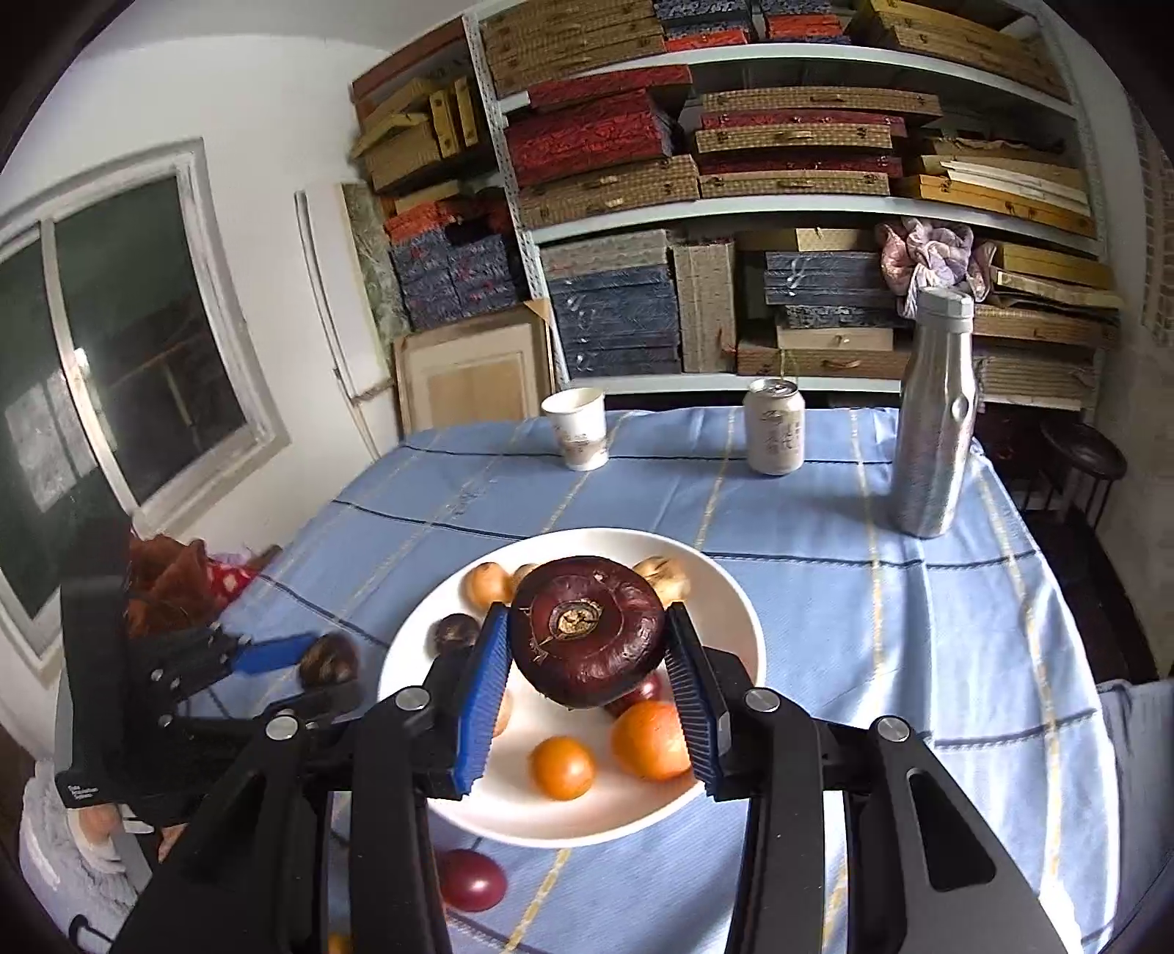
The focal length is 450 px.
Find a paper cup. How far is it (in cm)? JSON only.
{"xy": [577, 412], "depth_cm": 49.7}
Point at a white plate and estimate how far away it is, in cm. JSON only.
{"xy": [503, 806], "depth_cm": 21.0}
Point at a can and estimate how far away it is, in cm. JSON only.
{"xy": [772, 405], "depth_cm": 40.9}
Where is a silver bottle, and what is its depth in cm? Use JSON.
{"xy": [935, 425], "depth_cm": 27.8}
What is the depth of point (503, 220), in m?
1.354
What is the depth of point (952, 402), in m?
0.259
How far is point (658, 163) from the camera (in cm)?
95.6
